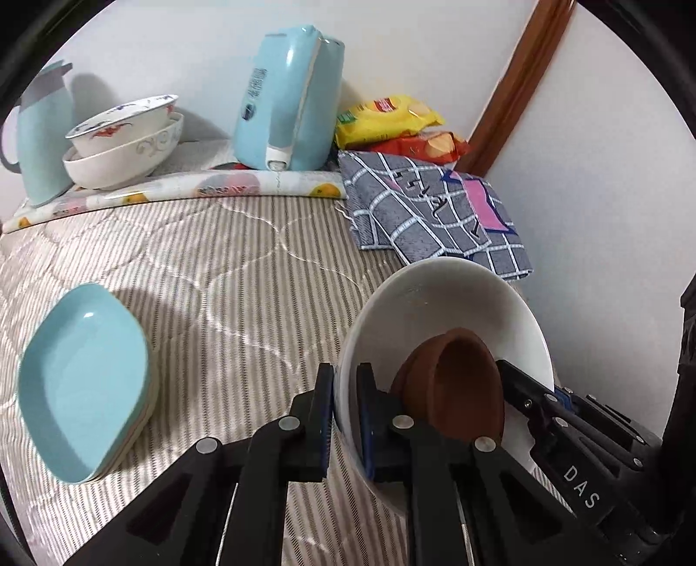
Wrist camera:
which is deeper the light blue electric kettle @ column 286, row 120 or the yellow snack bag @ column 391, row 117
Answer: yellow snack bag
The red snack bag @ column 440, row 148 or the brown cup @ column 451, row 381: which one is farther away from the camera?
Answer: red snack bag
